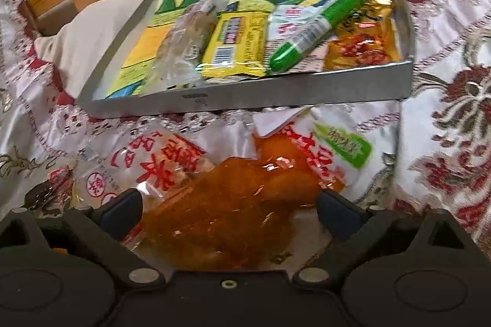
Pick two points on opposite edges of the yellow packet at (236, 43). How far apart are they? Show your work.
Real size: about 5.0 cm
Endpoints: (209, 43), (264, 45)
Size in pixels = sqrt((264 - 209)^2 + (45 - 43)^2) = 55 px
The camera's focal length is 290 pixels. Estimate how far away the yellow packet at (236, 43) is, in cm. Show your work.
Distance from the camera = focal length * real size / size in pixels = 290 * 5.0 / 55 = 26.4 cm
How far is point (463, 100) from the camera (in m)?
0.13
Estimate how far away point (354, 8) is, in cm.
21.4
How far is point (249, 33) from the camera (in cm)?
26.0
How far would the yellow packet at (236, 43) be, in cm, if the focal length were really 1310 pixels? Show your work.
Distance from the camera = focal length * real size / size in pixels = 1310 * 5.0 / 55 = 119.1 cm
